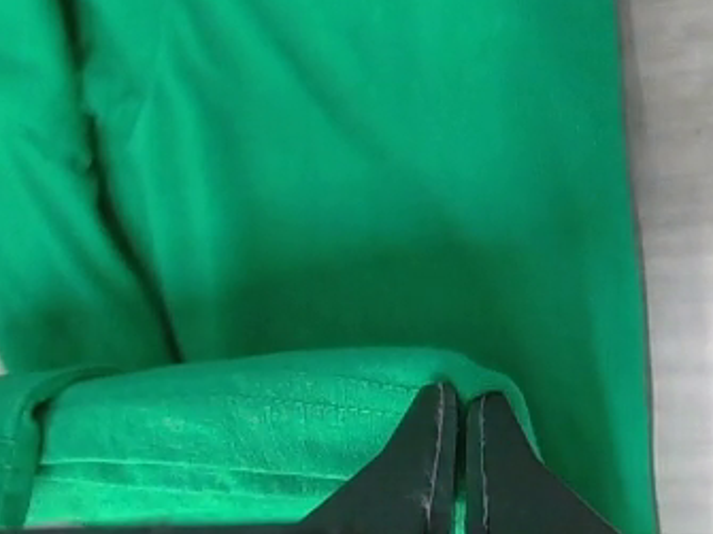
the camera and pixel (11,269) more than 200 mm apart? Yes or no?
Yes
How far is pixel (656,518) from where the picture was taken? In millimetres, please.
Roughly 199 mm
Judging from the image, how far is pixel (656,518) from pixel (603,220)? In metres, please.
Roughly 0.080 m
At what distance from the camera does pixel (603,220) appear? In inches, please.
Roughly 7.0 in
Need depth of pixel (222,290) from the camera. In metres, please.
Roughly 0.228 m
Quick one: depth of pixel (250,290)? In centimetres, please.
Roughly 22.4 cm
